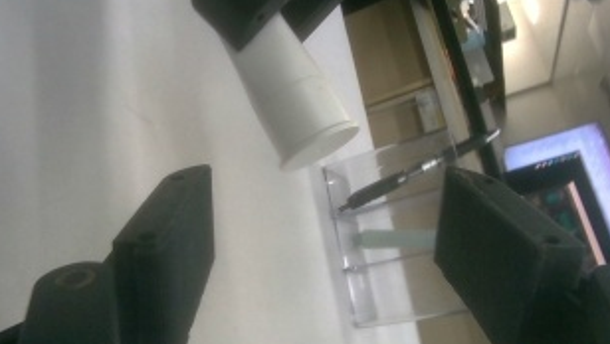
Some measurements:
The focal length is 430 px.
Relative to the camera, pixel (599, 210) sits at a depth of 54 in.
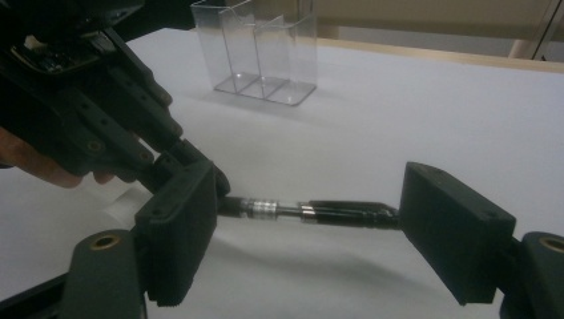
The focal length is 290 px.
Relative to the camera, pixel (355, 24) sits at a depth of 66 in.
